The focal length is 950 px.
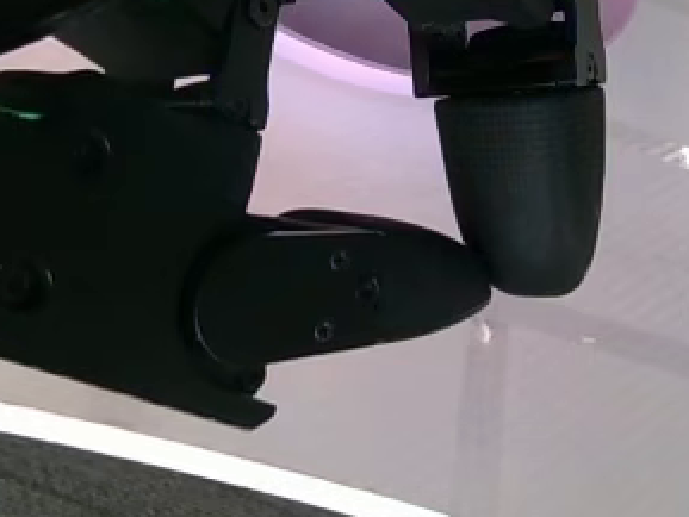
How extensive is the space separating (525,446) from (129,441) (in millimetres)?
99

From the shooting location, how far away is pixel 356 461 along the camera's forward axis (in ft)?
0.779

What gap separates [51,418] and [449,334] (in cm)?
10.2

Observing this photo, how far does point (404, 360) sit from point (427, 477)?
32mm

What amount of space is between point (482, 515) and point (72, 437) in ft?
0.321

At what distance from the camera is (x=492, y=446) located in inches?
9.81

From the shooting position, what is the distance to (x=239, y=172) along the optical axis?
0.110 m

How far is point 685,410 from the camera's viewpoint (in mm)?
272

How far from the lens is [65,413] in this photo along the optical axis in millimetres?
225

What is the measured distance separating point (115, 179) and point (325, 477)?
15.1 cm

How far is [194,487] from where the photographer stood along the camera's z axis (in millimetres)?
945

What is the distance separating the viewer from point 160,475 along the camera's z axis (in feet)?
3.093

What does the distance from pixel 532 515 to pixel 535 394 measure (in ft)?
0.112

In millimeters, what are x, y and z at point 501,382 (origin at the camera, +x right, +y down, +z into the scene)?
(43, 34, 261)

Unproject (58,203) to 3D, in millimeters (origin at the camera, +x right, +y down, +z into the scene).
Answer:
(-26, -5, 90)

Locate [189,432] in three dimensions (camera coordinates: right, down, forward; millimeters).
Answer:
(-35, 39, 231)

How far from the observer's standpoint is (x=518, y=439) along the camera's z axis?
0.252 meters

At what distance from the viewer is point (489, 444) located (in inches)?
9.82
